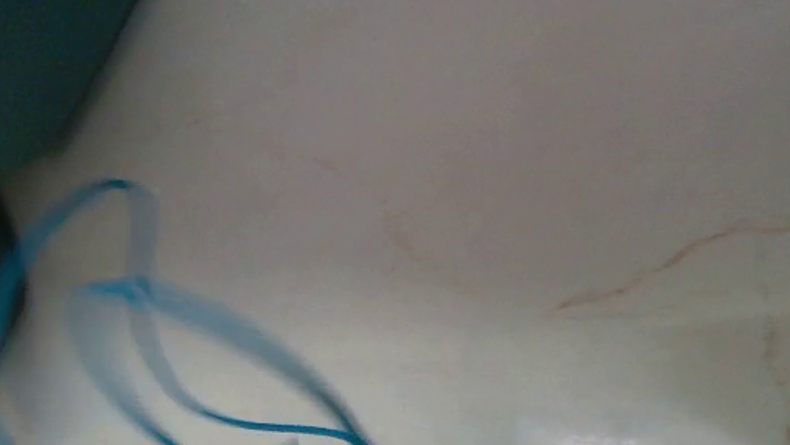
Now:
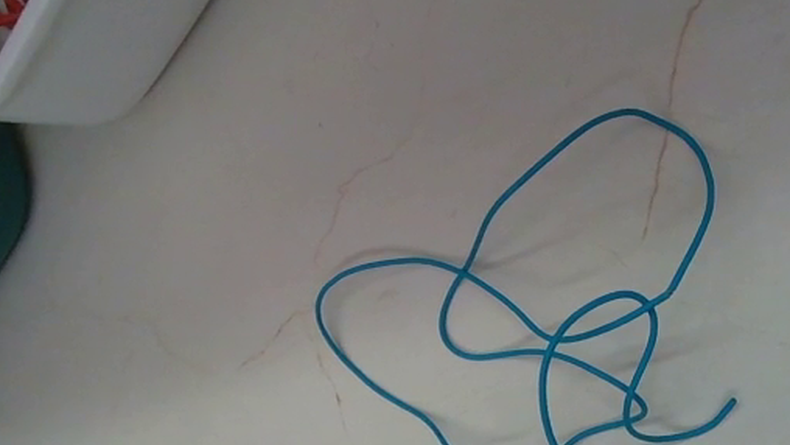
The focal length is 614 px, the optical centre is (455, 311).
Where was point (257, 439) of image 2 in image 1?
out of view
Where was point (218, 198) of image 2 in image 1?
out of view
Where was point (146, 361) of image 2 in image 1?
[353, 255]
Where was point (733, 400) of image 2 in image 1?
out of view
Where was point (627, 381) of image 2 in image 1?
out of view
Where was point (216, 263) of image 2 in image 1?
[547, 83]
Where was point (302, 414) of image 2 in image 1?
[678, 442]
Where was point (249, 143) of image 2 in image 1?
out of view
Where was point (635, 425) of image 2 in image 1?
out of view
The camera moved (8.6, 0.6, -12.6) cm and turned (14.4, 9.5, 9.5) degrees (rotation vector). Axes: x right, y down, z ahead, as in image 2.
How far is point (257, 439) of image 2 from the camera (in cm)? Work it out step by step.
Match in image 1: out of view, so can't triangulate
Estimated depth ≈ 24.2 cm
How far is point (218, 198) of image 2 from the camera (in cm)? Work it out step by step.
Match in image 1: out of view, so can't triangulate
Estimated depth ≈ 23.2 cm
